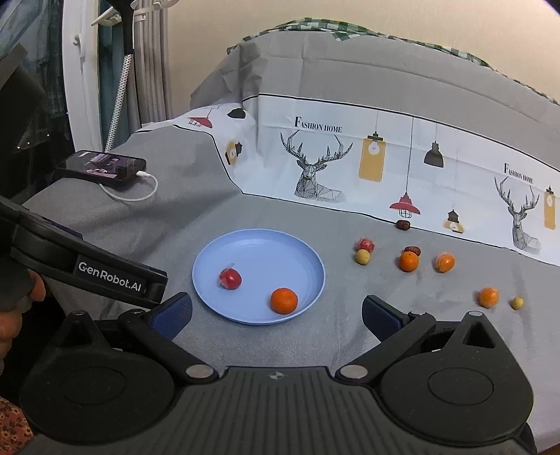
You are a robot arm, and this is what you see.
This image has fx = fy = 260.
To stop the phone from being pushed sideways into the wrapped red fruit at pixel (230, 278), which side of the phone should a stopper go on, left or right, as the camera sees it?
right
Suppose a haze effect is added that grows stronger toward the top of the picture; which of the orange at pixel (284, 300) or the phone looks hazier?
the phone
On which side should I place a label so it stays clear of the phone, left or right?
right
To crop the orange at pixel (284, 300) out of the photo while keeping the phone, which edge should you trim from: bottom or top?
bottom
